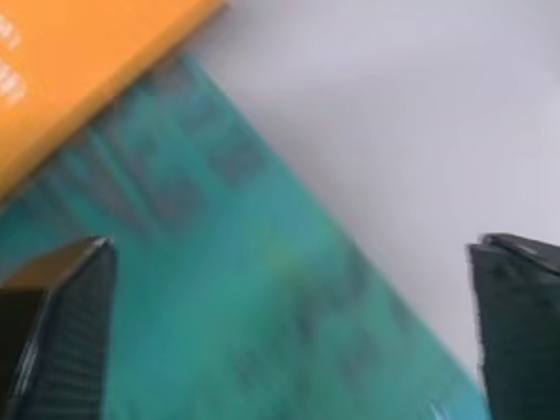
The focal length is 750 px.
The camera's distance to the spot at pixel [125, 169] comes out to 6.6 inches.
For the spot at pixel [40, 69] versus the spot at pixel [538, 299], closer to the camera is the spot at pixel [538, 299].
Seen from the camera, of the spot at pixel [277, 237] and the spot at pixel [99, 154] the further one is the spot at pixel [277, 237].
Along the camera's viewing axis, the spot at pixel [29, 48] is 5.8 inches out.
